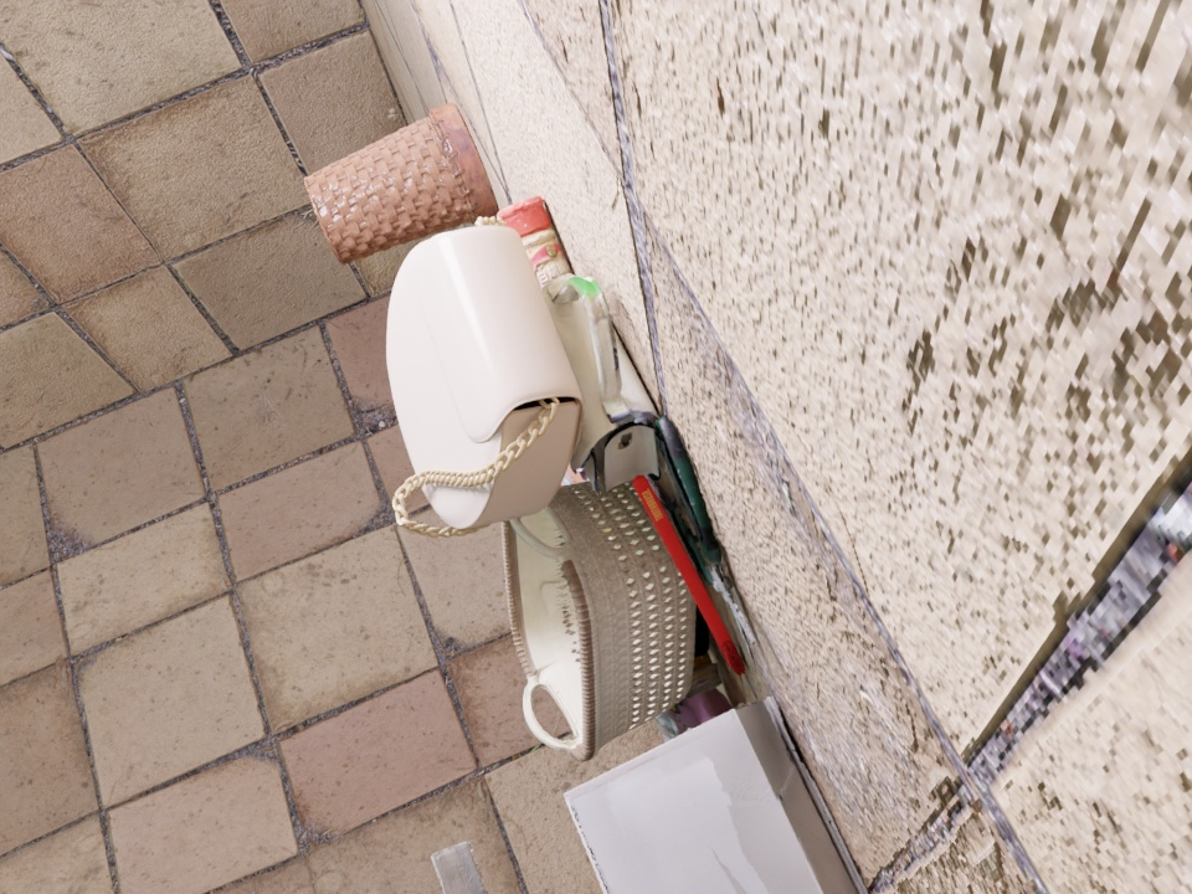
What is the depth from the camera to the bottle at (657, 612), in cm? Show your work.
Edge pixels: (640, 510), (640, 715)
Real size across the line of sight ~ 20.4 cm
Apparent size = 715 - 510 = 205 px
Focal length ~ 1140 px
Distance = focal length * real size / apparent size = 1140 * 20.4 / 205 = 113.4 cm
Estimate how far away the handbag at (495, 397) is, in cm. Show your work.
Edge pixels: (475, 225), (491, 525)
Real size across the line of sight ~ 22.7 cm
Apparent size = sqrt((491 - 475)**2 + (525 - 225)**2) = 300 px
Distance = focal length * real size / apparent size = 1140 * 22.7 / 300 = 86.3 cm
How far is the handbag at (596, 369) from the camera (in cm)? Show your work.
Edge pixels: (586, 277), (617, 484)
Real size across the line of sight ~ 15.6 cm
Apparent size = sqrt((617 - 586)**2 + (484 - 277)**2) = 209 px
Distance = focal length * real size / apparent size = 1140 * 15.6 / 209 = 85.1 cm
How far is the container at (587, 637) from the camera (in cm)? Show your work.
Edge pixels: (589, 483), (589, 759)
Real size across the line of sight ~ 24.7 cm
Apparent size = 759 - 483 = 276 px
Distance = focal length * real size / apparent size = 1140 * 24.7 / 276 = 102.0 cm
